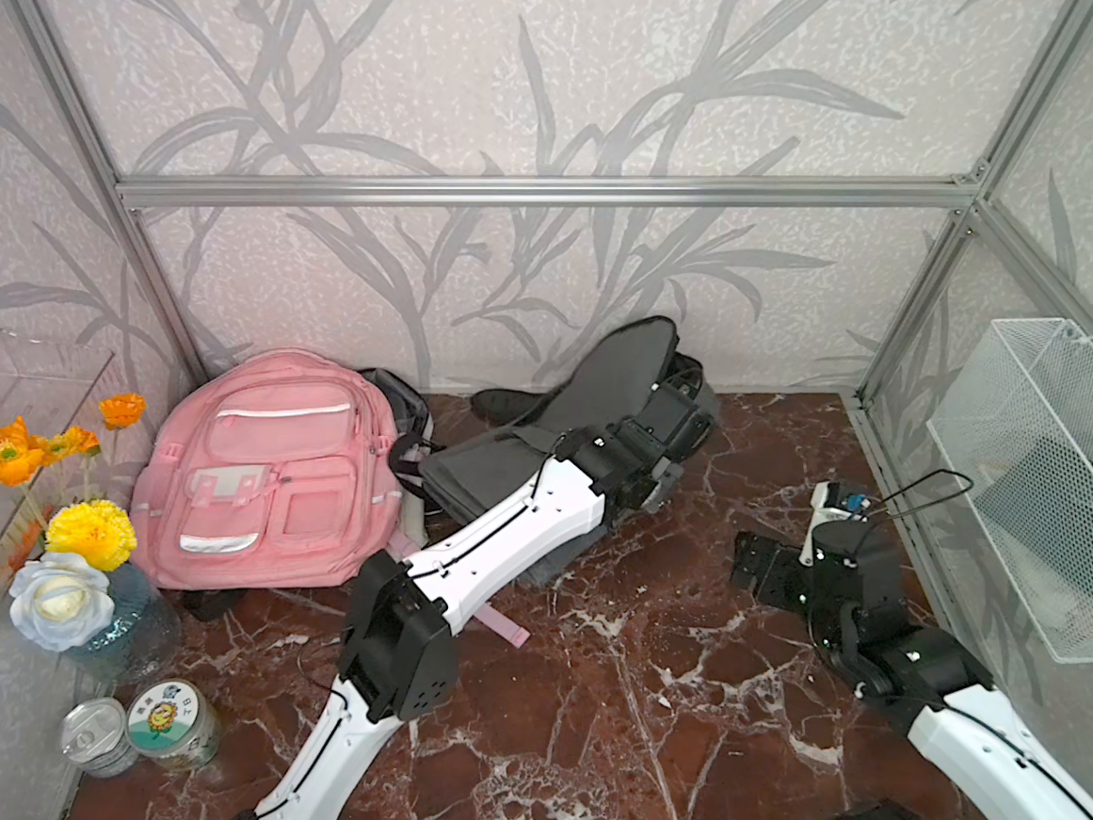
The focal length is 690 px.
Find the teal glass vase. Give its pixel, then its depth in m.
(138, 635), 0.846 m
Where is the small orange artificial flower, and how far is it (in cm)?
(123, 409), 75.1 cm
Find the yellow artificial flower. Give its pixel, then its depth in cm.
(100, 530), 68.3 cm
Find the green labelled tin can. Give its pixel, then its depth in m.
(173, 721), 0.786 m
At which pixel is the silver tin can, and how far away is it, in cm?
(94, 731), 80.9 cm
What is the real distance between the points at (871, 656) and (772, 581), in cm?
15.8
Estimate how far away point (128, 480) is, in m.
1.033
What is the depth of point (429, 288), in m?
1.115
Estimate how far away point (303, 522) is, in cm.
96.4
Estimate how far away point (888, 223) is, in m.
1.030
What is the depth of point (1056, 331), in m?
0.809
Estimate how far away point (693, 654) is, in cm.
92.3
